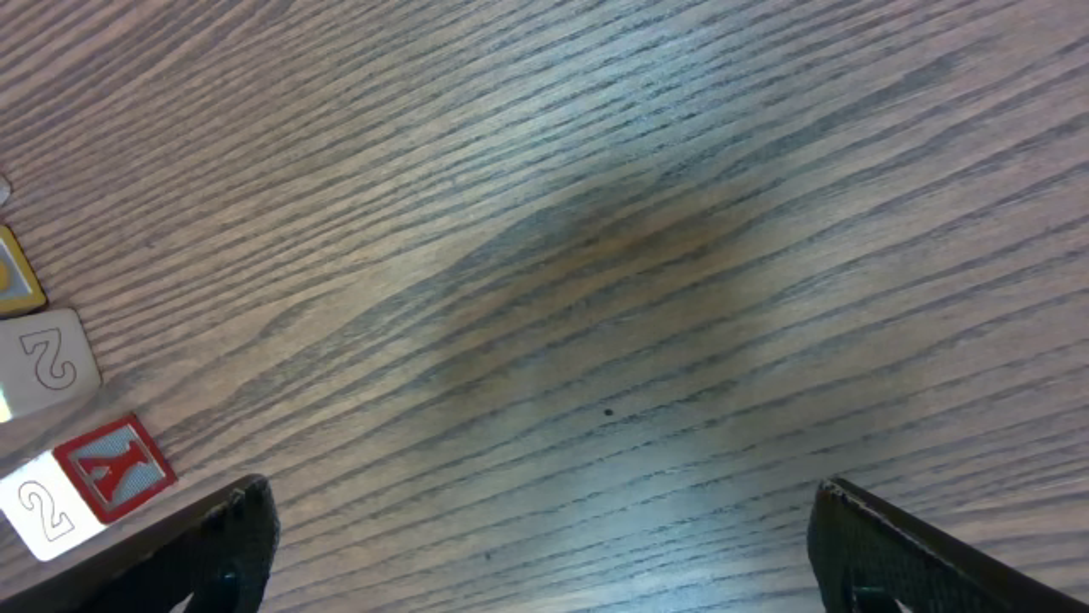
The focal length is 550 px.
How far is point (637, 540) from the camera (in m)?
0.17
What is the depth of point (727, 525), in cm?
16.7
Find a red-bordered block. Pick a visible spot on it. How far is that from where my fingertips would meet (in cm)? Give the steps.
Where the fingertips would meet: at (538, 506), depth ≈ 9.5 cm
Red-bordered block: at (111, 460), depth ≈ 18.1 cm
Ahead = object depth - fingertip depth = 18.1 - 9.5 = 8.6 cm
Right of the fingertips ≈ -14.2 cm
Down from the fingertips ≈ 1.7 cm
Total distance = √(ahead² + right² + down²) = √(8.6² + (-14.2)² + 1.7²) = 16.7 cm
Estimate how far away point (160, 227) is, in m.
0.18
